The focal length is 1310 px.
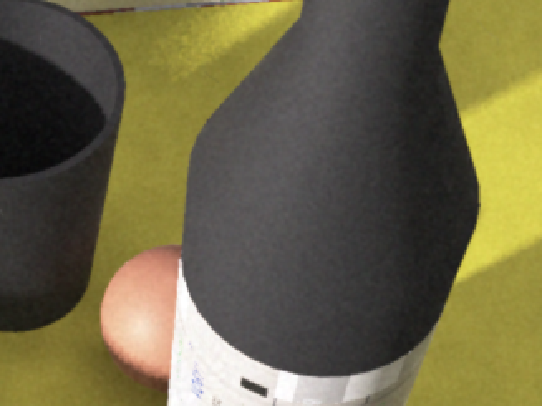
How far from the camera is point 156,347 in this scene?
1.543ft

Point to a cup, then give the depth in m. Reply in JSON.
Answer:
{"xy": [2, 121], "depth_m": 0.515}

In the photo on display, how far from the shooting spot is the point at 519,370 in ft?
1.749

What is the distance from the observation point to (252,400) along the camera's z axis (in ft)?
1.195

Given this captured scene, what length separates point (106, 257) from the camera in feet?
1.791
